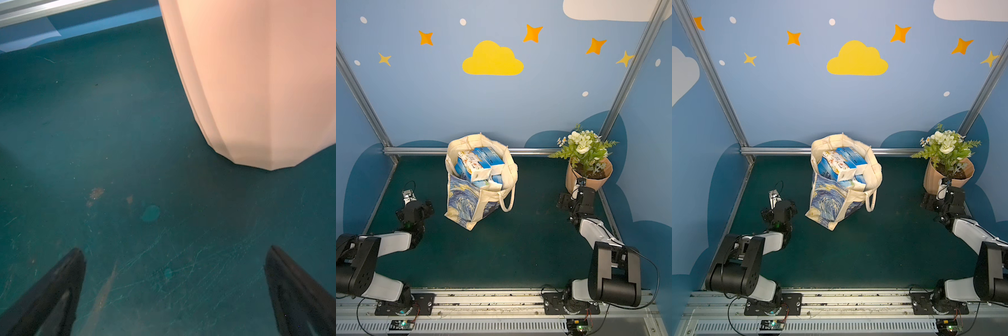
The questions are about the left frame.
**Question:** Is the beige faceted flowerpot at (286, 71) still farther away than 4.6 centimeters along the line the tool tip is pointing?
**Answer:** no

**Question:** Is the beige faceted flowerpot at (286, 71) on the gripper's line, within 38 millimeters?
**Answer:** no

